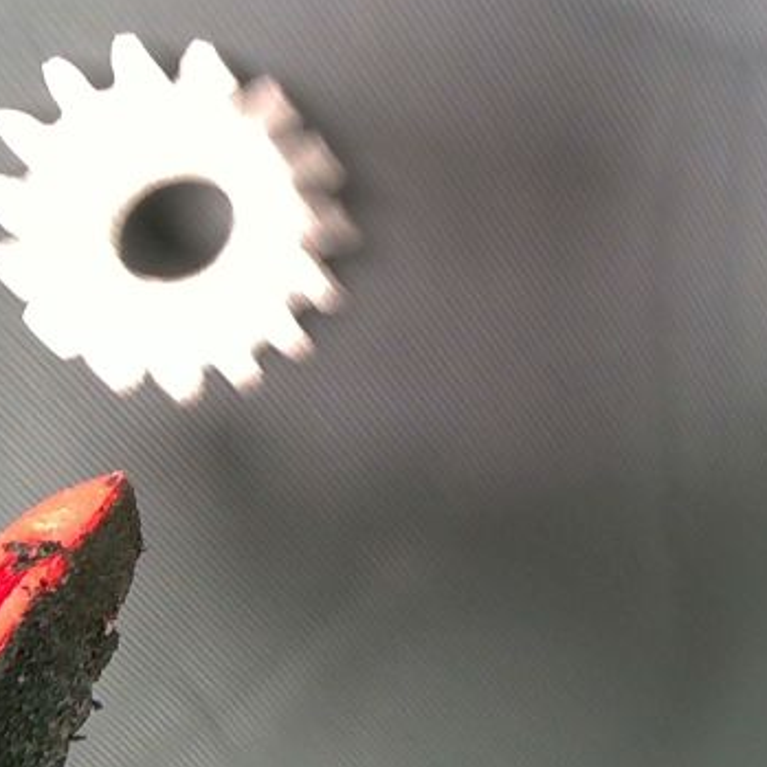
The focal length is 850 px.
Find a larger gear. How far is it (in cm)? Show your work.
Position in the image: (148, 135)
Edge pixels: (27, 305), (300, 127)
Apparent span = sqrt((300 - 27)^2 + (305 - 127)^2) = 326 px
Real span ≈ 4.3 cm
Distance = focal length * real span / apparent span = 850 * 4.3 / 326 = 11.2 cm
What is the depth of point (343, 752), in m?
0.153
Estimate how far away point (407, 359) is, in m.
0.138
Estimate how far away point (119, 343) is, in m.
0.112
